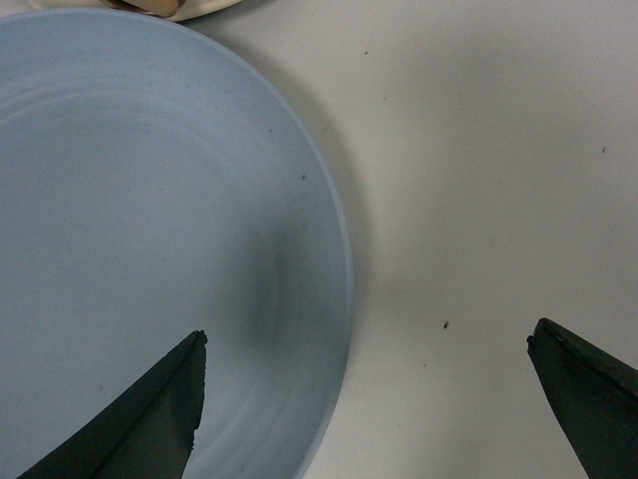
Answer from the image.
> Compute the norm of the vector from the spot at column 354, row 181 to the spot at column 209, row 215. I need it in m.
0.061 m
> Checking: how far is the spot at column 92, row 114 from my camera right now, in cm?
17.6 cm
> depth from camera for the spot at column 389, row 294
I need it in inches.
6.2 in
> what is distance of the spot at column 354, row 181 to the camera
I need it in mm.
166 mm
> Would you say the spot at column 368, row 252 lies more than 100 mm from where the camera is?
Yes
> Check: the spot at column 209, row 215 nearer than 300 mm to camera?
Yes
